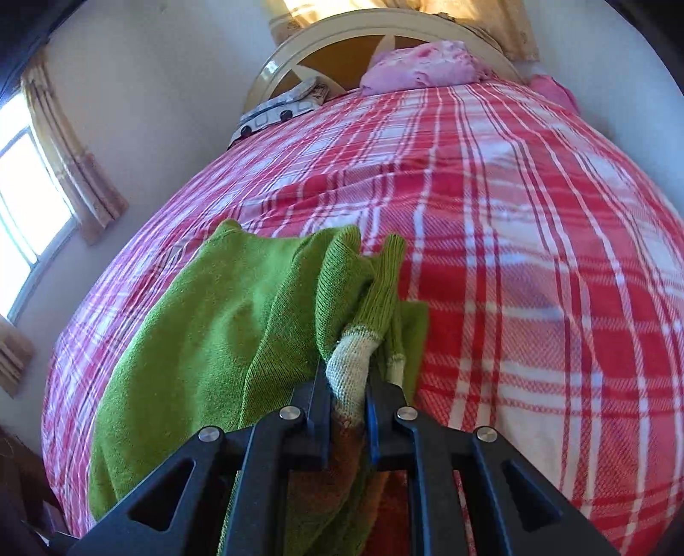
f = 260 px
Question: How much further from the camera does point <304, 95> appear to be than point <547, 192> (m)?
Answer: 0.94 m

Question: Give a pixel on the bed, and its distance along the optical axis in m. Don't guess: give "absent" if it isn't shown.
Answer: <535, 265>, 0.14 m

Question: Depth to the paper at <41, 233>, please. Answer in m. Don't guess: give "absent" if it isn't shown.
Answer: absent

